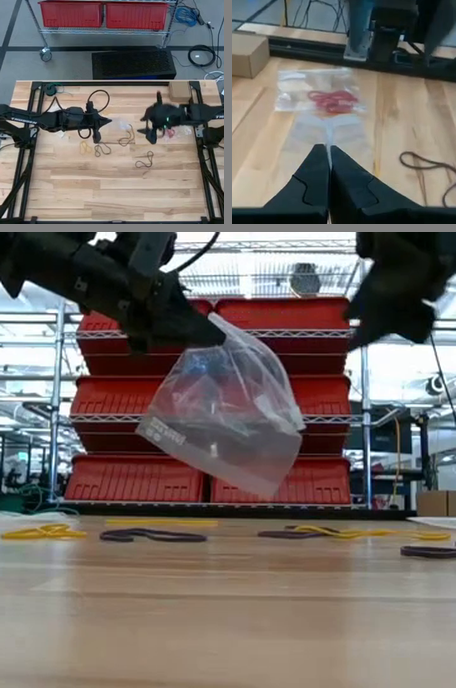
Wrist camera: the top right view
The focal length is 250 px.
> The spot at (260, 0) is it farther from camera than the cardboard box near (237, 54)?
yes
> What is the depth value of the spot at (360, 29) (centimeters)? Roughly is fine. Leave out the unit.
21
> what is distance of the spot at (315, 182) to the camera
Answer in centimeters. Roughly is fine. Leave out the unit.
7
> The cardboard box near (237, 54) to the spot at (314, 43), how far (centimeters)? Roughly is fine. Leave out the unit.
20
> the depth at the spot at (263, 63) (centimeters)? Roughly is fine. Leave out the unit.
54
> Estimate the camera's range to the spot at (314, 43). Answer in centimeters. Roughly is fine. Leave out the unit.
61
